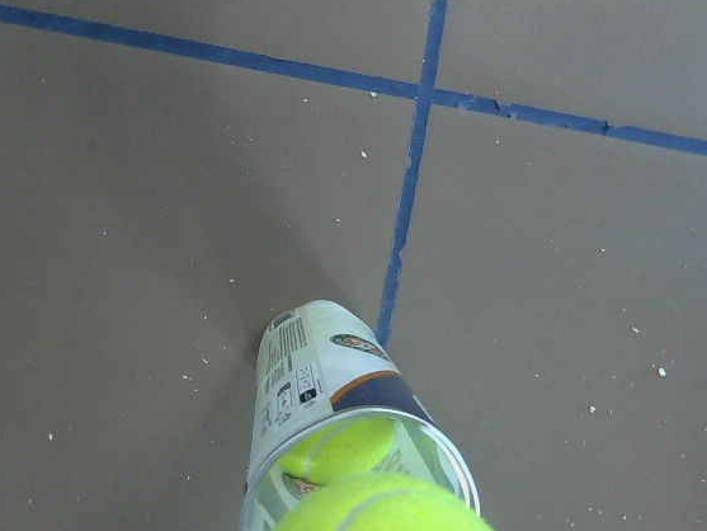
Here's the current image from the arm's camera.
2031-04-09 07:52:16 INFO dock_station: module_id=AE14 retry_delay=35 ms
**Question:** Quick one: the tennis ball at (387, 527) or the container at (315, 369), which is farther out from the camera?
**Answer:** container

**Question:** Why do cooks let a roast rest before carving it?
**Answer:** Resting helps the meat hold on to its juices when it is cut.

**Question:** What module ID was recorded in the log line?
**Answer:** The module ID recorded was AE14.

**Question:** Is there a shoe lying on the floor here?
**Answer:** No, there's no shoe

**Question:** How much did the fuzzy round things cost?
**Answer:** Can't tell from the photo

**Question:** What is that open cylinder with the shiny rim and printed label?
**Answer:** A tennis ball can

